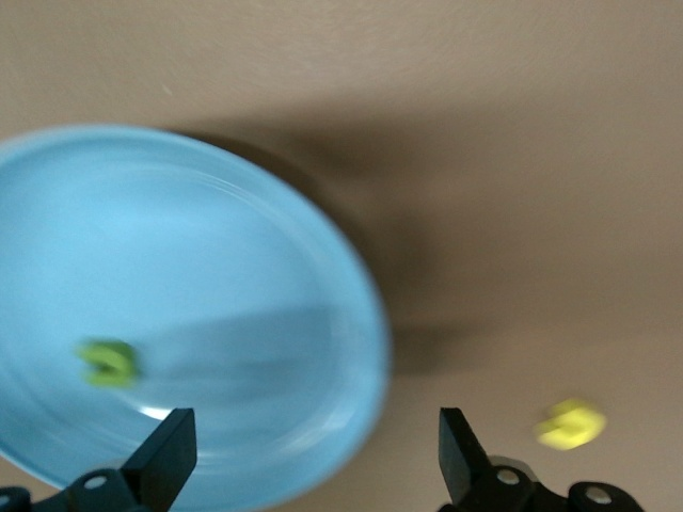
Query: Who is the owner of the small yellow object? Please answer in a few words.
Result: The photo cannot tell.
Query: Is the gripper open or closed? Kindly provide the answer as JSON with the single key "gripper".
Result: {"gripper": "open"}
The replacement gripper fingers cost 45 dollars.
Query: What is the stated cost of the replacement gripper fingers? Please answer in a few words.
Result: 45 dollars
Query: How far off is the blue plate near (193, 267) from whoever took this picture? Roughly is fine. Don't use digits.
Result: eighteen centimetres
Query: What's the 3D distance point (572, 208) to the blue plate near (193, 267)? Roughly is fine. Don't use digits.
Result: seventeen centimetres
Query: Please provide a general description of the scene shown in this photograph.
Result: A round, light blue dish rests on a plain beige-brown surface, with a small green object inside it. A small yellow object lies on the surface to the right. Two black gripper fingers are visible at the bottom edge, and the image is somewhat blurred.
